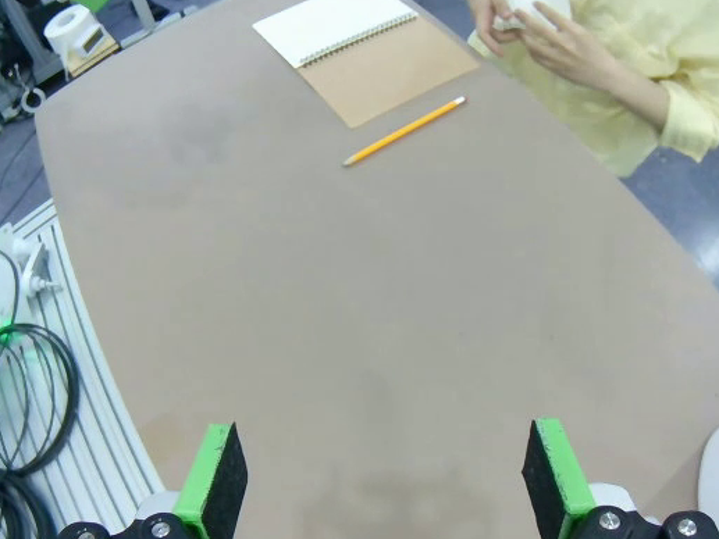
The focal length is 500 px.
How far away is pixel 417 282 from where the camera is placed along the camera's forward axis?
1.641 ft

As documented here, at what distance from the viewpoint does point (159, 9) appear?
224.7cm

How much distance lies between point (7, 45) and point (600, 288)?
2507 mm

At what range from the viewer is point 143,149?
0.607m

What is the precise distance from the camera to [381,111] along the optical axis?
0.605 meters

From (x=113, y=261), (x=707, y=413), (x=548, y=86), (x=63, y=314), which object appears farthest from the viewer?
(x=548, y=86)

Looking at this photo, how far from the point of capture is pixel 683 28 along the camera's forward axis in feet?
1.714

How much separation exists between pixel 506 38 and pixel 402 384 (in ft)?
1.697

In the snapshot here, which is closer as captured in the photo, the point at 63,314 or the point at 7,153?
the point at 63,314

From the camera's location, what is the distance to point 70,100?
26.41 inches

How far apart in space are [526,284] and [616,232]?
131mm

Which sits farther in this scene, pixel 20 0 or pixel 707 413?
pixel 707 413

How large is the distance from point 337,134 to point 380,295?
21.6 cm

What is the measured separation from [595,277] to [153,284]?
47.0 centimetres

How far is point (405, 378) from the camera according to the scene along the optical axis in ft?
1.502

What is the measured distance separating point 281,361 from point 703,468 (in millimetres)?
427

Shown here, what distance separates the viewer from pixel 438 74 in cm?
63.1

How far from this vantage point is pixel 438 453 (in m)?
0.425

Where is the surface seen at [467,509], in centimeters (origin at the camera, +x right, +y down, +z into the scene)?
(9.3, 20.9, 40.1)

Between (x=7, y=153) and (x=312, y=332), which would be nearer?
(x=312, y=332)

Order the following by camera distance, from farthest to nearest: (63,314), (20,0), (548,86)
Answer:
(548,86) → (63,314) → (20,0)

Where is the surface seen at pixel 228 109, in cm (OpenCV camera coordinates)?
(-17.2, -20.9, 62.6)

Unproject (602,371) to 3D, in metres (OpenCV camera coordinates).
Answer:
(0.235, 0.098, 0.446)
